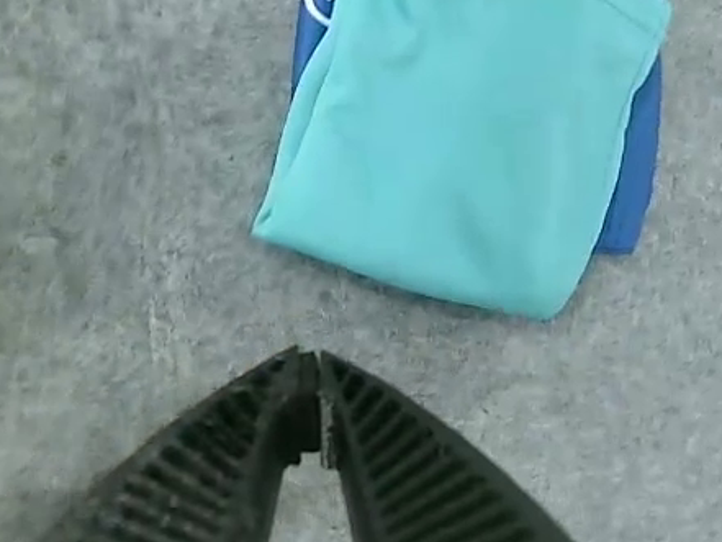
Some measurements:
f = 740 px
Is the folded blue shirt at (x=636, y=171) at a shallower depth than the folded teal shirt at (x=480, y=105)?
no
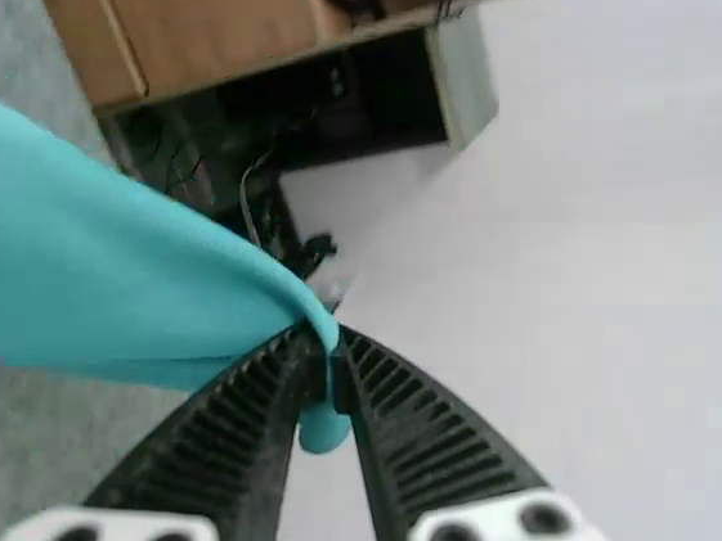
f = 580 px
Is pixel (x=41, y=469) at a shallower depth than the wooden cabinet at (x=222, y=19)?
yes
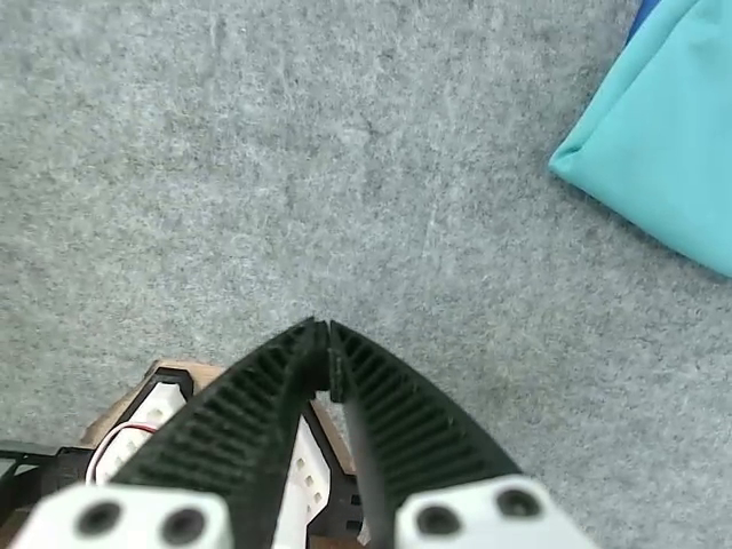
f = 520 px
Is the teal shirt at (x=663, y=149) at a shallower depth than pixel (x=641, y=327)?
yes
